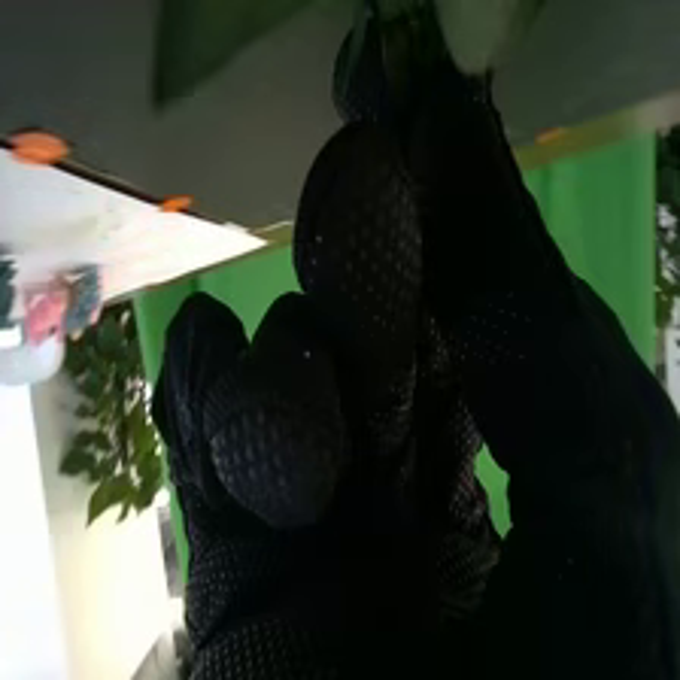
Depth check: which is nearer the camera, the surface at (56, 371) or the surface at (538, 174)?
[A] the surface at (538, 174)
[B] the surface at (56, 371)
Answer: [A] the surface at (538, 174)
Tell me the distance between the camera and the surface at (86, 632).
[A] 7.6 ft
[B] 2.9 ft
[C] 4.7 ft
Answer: [A] 7.6 ft
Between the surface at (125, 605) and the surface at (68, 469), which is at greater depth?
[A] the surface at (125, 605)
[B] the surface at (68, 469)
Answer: [A] the surface at (125, 605)
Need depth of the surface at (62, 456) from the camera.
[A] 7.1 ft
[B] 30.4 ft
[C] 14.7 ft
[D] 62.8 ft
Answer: [A] 7.1 ft
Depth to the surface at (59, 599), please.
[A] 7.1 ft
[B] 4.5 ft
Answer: [A] 7.1 ft
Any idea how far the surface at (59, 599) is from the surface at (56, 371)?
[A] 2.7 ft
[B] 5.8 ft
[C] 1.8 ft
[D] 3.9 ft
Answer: [A] 2.7 ft
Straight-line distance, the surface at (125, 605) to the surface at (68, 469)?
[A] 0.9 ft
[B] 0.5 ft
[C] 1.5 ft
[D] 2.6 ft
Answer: [D] 2.6 ft
